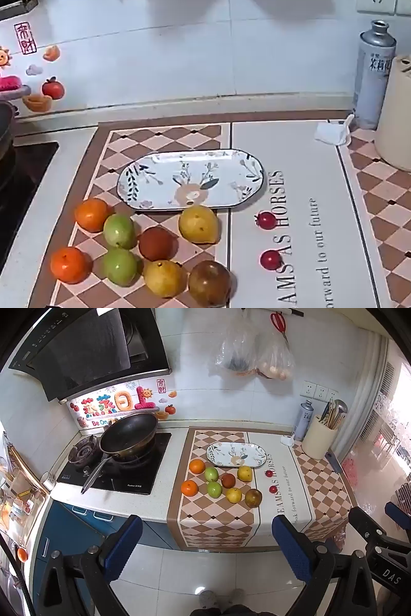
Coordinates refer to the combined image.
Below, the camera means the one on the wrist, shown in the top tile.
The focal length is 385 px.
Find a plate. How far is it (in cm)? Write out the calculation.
Location: (231, 166)
Edge pixels: (117, 185), (264, 176)
Apparent span = sqrt((264 - 117)**2 + (185 - 176)**2) = 147 px
Actual span ~ 28.2 cm
Distance from the camera = focal length * actual span / apparent span = 385 * 28.2 / 147 = 73.9 cm
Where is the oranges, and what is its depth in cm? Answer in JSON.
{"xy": [70, 263], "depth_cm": 57.5}
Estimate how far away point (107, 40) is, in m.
0.759
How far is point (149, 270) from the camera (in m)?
0.548
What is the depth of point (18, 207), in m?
0.719
